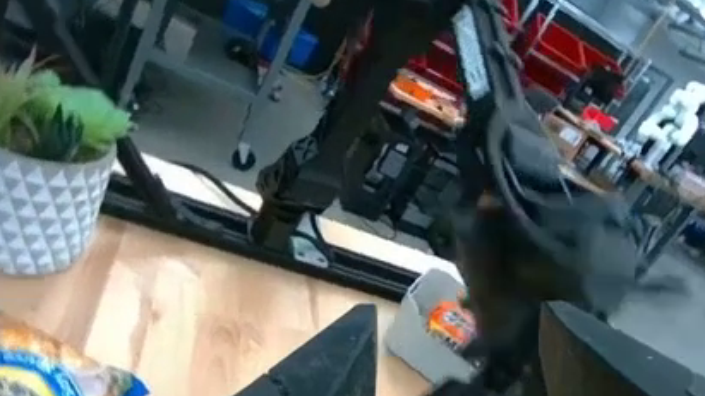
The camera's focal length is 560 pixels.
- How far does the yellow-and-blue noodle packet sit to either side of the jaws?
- left by 27.4 cm
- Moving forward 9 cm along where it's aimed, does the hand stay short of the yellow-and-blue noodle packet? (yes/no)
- yes
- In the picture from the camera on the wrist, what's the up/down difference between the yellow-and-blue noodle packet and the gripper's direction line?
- down by 17.4 cm
